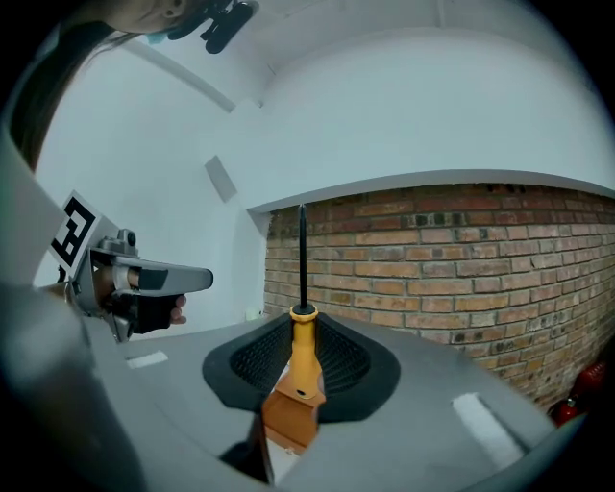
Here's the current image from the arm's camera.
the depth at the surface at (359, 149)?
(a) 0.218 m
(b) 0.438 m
b
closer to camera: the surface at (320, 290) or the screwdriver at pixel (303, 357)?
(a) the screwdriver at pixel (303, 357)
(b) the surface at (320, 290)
a
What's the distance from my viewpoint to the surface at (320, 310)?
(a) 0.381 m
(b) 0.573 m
b
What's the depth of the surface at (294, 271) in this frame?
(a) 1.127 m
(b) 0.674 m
b
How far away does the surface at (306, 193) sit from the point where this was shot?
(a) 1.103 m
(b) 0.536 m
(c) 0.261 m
b
